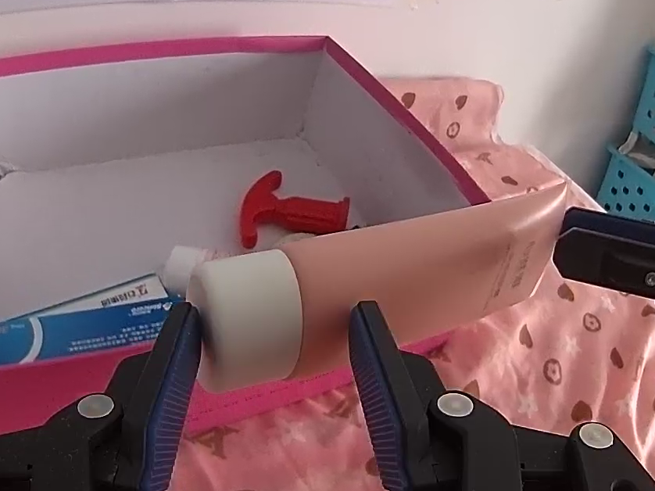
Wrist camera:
As the image shows it, is the box seen at column 77, row 165 left or right of the white cap seen at column 246, row 299? Answer in JSON. -> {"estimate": "left"}
Suppose the box seen at column 77, row 165 doesn't move. Would the white cap seen at column 246, row 299 have to travel farther from the camera or closer to the camera to reach it? Answer in JSON. -> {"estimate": "farther"}
Compared to the box seen at column 77, row 165, is the white cap seen at column 246, row 299 down or up on screen? Answer in JSON. -> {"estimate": "down"}
Can you confirm whether the white cap seen at column 246, row 299 is wider than 12 millimeters? Answer in JSON. -> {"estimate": true}
